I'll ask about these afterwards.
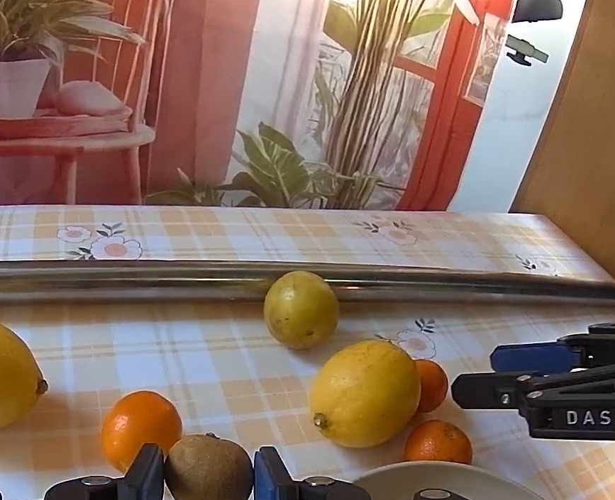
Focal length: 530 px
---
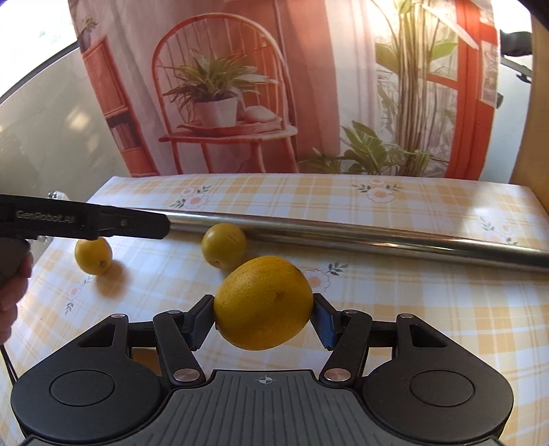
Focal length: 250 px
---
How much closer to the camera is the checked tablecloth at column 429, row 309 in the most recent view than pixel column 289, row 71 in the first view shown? 523 mm
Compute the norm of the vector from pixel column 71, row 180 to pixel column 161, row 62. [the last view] 888 mm
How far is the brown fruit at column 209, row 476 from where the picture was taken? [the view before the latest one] 127 mm
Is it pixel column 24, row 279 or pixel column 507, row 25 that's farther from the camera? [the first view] pixel column 507, row 25
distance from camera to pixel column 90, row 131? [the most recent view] 957 mm
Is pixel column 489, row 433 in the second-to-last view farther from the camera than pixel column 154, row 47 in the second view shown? no
